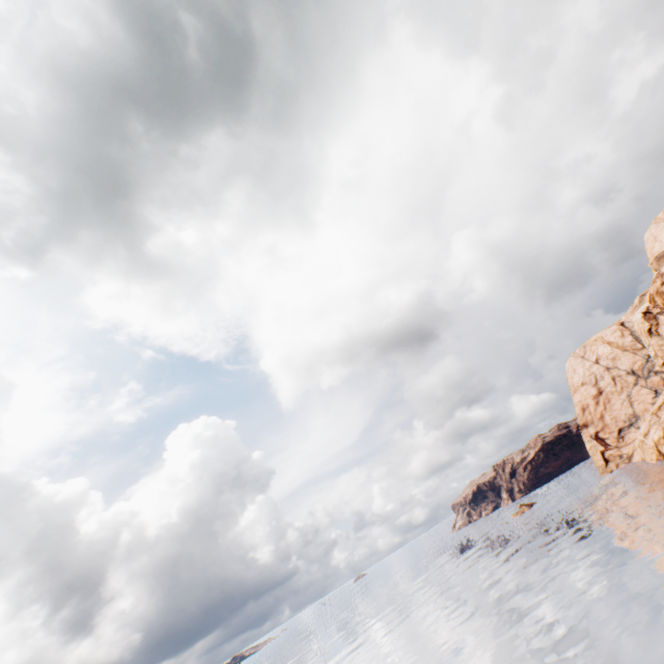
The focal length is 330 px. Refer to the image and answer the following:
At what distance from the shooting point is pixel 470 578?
6275 cm

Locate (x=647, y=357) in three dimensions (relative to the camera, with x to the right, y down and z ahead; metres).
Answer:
(75.35, 6.06, 79.19)

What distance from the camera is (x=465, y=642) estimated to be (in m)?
37.1

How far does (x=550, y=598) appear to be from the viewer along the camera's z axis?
3488 centimetres

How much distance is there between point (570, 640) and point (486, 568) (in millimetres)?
43832

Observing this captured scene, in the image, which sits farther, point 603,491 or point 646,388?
point 646,388

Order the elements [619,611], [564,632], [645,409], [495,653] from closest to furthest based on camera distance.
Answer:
[619,611], [564,632], [495,653], [645,409]

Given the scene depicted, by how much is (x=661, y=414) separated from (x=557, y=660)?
6068 centimetres

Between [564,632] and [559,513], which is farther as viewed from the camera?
[559,513]

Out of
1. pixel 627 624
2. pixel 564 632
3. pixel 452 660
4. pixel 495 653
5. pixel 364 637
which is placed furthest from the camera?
pixel 364 637

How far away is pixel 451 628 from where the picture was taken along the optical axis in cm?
4388

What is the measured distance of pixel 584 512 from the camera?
5859 centimetres

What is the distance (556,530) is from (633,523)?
69.4 ft

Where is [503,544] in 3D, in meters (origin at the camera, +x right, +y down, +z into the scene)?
(38.05, 47.01, 73.56)

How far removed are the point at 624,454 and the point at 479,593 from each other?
5371 centimetres

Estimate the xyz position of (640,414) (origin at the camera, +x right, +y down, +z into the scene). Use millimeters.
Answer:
(74084, 19797, 79688)

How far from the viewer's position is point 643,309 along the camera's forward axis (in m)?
72.6

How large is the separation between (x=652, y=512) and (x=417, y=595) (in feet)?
189

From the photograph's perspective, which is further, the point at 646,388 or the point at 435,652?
the point at 646,388

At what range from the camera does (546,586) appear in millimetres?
38281

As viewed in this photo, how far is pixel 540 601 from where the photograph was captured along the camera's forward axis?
35.7m

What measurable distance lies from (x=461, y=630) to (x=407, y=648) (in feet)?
35.7

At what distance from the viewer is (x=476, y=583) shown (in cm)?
5678
